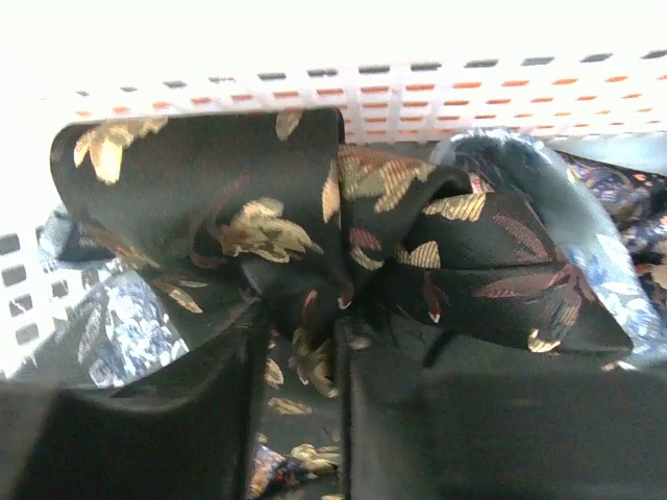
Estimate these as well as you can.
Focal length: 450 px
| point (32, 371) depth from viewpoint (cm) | 14.6 |
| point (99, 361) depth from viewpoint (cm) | 16.0 |
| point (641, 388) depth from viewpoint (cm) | 3.5 |
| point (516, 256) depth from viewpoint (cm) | 11.0 |
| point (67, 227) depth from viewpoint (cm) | 13.9 |
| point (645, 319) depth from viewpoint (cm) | 12.3 |
